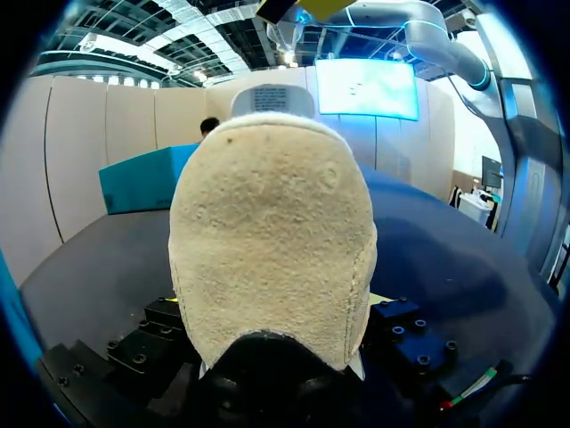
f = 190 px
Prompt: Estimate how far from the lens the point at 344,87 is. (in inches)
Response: 59.4

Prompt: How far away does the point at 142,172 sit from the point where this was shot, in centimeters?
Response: 34.4

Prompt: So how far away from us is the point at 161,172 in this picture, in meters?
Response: 0.348

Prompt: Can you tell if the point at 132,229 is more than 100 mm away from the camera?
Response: Yes

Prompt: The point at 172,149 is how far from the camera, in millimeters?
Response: 336

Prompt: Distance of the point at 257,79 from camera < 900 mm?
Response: No

